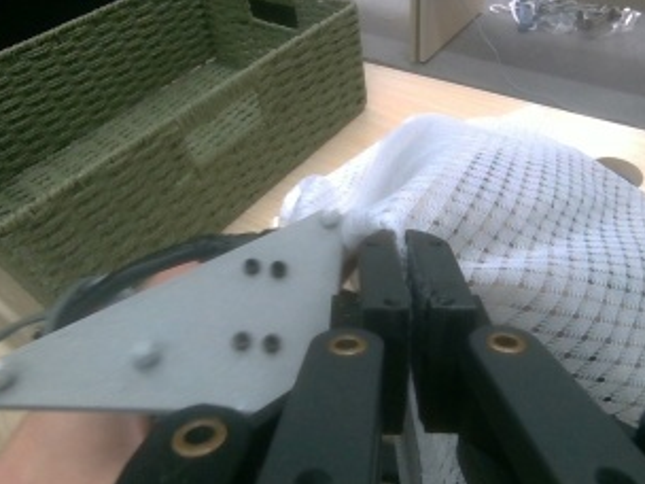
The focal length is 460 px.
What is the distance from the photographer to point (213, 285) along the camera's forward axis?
0.121 metres

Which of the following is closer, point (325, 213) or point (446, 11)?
point (325, 213)

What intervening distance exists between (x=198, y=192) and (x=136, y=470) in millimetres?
354

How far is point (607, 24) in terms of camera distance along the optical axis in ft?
6.494

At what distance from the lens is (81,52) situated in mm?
514

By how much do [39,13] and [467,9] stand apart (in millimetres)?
1877

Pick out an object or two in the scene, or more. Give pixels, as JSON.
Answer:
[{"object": "mesh bag", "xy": [588, 260]}]

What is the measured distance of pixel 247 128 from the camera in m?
0.405

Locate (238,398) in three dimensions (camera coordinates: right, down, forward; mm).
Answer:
(-19, 37, 110)

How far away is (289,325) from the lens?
120mm

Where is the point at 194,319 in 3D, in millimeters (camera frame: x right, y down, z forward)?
(-31, 19, 115)

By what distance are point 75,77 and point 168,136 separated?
25.0 centimetres

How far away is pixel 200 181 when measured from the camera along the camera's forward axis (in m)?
0.389

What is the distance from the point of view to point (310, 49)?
42.6 cm

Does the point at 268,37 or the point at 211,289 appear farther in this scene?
the point at 268,37

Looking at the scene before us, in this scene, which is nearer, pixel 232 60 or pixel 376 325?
pixel 376 325

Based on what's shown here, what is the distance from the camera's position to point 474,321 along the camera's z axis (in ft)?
0.248
